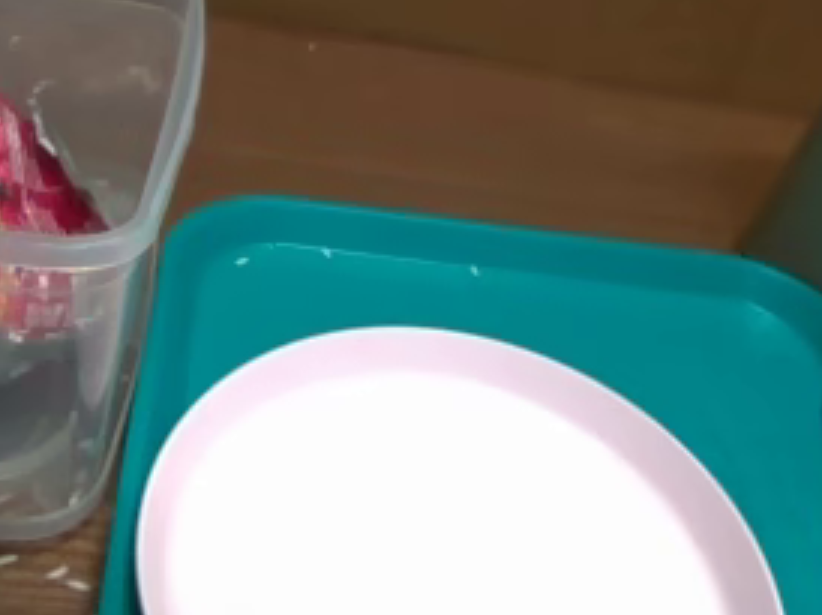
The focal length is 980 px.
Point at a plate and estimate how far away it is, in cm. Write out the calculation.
Location: (460, 595)
Edge pixels: (139, 573), (769, 573)
Span in pixels = 769 − 139 = 630 px
Real span ≈ 18.4 cm
Distance from the camera = focal length × real span / span in pixels = 980 × 18.4 / 630 = 28.6 cm
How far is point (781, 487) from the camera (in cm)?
35.9
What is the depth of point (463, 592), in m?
0.28
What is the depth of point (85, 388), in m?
0.25
